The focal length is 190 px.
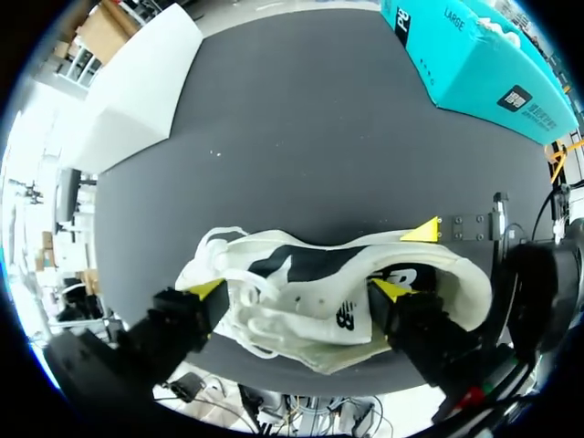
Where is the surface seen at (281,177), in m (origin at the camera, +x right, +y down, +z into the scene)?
(-0.016, -0.041, 0.211)

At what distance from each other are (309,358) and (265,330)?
0.034 metres

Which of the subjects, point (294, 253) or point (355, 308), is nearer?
point (355, 308)

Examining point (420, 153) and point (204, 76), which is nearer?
point (420, 153)

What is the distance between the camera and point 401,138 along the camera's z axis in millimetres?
187

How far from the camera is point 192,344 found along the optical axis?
6.2 centimetres

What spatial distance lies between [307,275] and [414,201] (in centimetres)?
14.6

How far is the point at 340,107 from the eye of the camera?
0.667 feet

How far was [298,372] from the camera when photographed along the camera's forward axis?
190 millimetres

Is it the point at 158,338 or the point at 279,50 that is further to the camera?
the point at 279,50

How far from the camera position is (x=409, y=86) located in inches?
7.36

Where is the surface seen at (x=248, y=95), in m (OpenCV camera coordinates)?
(-0.068, -0.170, 0.229)

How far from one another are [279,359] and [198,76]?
0.481 metres

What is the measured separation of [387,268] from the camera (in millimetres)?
144

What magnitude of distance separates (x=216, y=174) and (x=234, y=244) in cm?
9.8

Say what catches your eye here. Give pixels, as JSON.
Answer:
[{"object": "laces", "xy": [240, 274]}]

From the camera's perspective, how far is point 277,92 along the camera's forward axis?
0.725ft

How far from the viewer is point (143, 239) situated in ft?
0.833
